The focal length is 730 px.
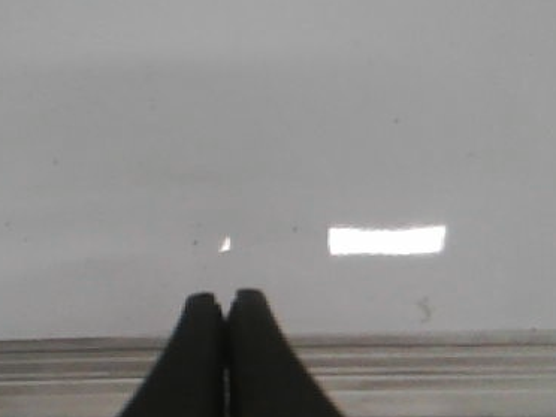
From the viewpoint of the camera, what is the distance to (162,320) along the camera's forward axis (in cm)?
16.9

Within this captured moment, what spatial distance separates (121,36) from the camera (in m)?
0.168

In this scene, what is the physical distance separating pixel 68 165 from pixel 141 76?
0.088ft

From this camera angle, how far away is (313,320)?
170mm

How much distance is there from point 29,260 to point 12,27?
0.181 feet

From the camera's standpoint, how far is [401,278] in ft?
0.560

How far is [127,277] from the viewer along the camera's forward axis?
0.556 ft

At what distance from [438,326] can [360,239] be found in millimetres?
25

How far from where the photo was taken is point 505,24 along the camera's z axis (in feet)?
0.557

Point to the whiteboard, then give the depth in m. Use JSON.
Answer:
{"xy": [218, 57], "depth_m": 0.169}

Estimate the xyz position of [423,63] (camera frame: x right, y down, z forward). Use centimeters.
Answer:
(3.4, -3.4, 17.0)

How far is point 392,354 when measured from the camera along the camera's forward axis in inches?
6.64

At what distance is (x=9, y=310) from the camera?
168 mm

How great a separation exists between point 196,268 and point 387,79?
6.2 centimetres

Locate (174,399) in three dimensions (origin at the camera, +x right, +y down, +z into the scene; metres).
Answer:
(-0.012, 0.021, 0.083)
